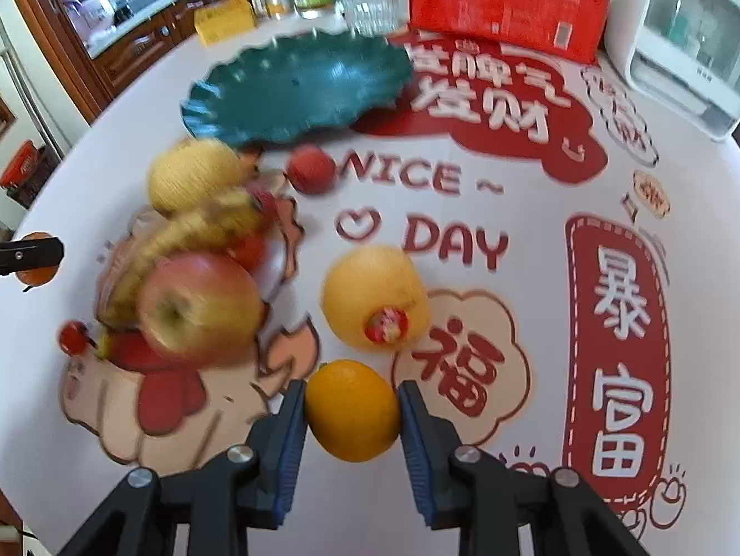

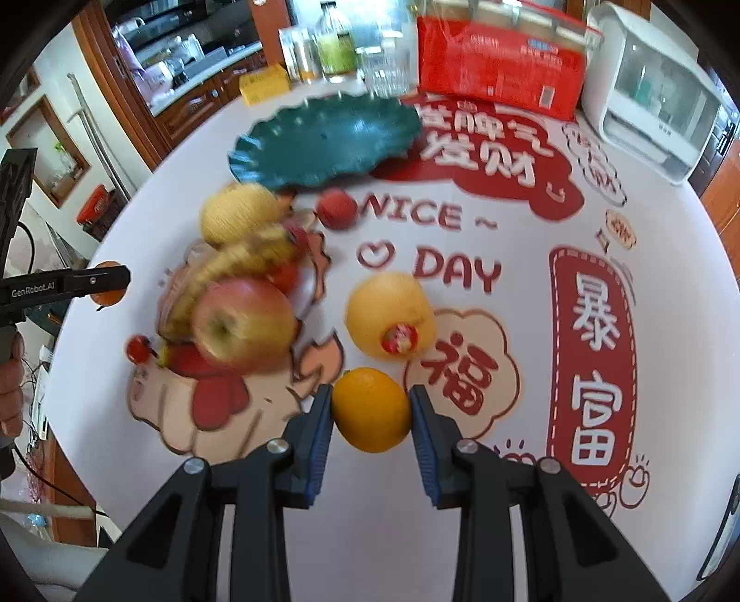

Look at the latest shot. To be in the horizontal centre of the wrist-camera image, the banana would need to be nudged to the right.
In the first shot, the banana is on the left.
